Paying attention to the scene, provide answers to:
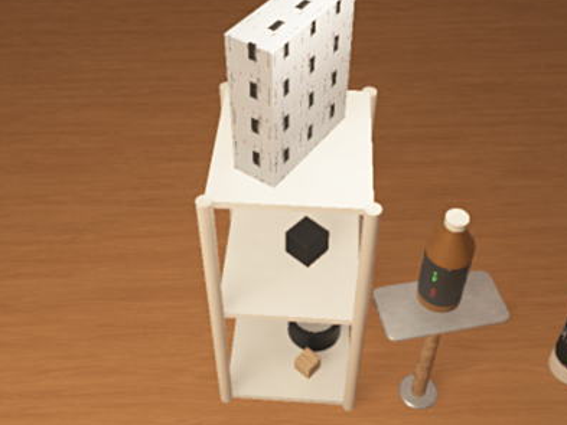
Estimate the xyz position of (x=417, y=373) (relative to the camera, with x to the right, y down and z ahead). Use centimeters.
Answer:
(22.1, 26.6, 121.4)

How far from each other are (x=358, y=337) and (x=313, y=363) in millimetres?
199

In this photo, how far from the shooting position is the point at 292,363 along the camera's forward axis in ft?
4.256

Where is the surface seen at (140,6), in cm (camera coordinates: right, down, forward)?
(-42.8, -61.8, 212.8)

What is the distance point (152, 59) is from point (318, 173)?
1145 mm

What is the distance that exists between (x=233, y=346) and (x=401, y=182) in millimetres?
560

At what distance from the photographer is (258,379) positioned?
4.187 ft

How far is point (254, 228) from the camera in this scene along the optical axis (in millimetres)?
1193

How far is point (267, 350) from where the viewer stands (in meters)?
1.315

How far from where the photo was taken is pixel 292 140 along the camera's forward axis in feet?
2.944

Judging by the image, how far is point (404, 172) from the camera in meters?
1.643

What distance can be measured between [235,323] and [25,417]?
0.396m

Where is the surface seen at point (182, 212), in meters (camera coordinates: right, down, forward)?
(-0.219, 0.000, 1.560)

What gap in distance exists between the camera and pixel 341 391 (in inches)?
49.67

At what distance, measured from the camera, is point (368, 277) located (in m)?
0.978

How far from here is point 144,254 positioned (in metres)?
1.482
